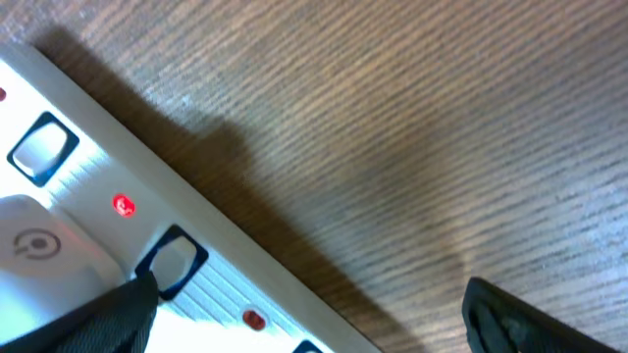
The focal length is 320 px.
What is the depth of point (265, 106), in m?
0.100
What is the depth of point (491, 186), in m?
0.091
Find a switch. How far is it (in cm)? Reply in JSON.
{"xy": [175, 256], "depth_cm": 9.7}
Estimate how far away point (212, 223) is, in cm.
10.4
